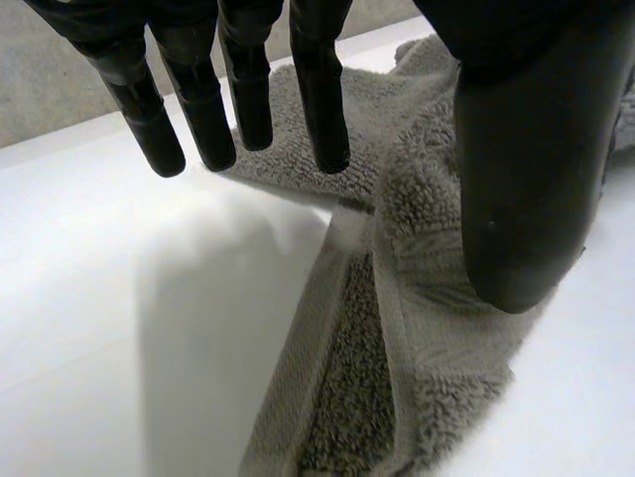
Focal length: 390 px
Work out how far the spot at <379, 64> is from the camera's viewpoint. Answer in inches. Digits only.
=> 19.8
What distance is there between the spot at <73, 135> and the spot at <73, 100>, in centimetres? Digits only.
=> 8.1
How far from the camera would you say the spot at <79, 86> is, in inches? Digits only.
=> 22.1
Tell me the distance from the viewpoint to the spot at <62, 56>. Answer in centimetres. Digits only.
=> 53.8
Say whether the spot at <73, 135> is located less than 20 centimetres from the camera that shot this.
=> Nope.
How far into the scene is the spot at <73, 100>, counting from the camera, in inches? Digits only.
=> 22.3
